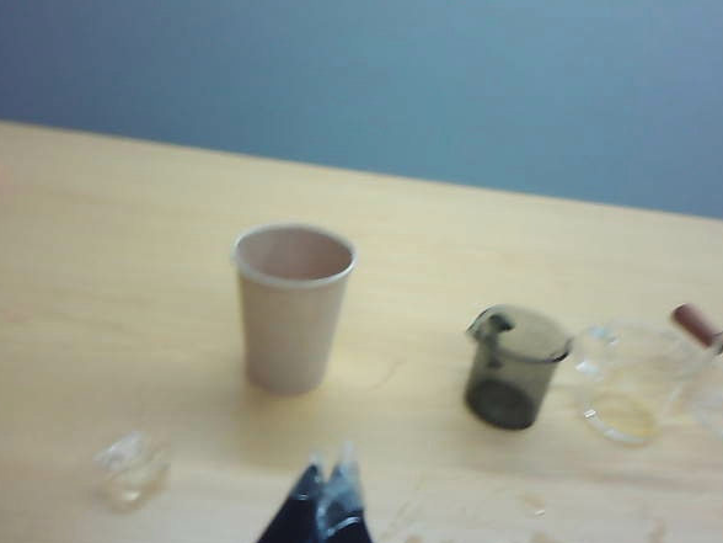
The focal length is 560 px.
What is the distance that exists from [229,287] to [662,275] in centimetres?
44.0

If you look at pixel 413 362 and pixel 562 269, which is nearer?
pixel 413 362

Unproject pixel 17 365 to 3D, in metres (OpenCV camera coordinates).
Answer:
(-0.214, 0.058, 0.358)

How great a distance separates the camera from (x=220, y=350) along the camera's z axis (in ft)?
1.288

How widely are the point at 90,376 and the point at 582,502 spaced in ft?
1.001

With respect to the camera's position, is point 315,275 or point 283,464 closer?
point 283,464

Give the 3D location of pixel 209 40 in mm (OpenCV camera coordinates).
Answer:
(-177, -271, 659)

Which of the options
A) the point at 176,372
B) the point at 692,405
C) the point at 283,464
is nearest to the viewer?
the point at 283,464

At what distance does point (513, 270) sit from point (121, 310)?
1.163 ft

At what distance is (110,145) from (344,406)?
509 millimetres

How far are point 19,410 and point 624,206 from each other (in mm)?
706

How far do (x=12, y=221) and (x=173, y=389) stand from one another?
275 millimetres

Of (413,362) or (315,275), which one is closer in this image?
(315,275)

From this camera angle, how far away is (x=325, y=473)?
314mm

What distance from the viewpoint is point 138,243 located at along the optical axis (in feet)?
1.657

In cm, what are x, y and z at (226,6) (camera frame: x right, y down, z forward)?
(-15.3, -30.1, 64.0)

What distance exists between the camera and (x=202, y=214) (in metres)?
0.567

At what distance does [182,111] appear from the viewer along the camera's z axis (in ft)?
2.306

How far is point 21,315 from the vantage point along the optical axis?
1.308 ft

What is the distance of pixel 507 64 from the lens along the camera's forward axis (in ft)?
2.157

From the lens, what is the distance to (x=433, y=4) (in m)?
0.628

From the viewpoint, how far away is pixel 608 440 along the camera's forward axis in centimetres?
36.2

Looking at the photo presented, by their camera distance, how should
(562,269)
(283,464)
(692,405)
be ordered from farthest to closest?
(562,269) → (692,405) → (283,464)
